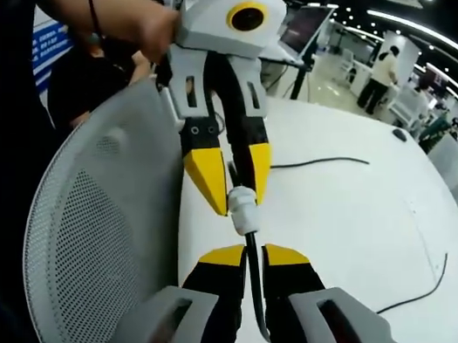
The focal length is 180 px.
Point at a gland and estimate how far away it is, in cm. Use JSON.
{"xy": [243, 208], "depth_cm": 11.7}
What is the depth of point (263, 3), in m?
0.09
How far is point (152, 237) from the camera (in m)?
0.22
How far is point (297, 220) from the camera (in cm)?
30.1
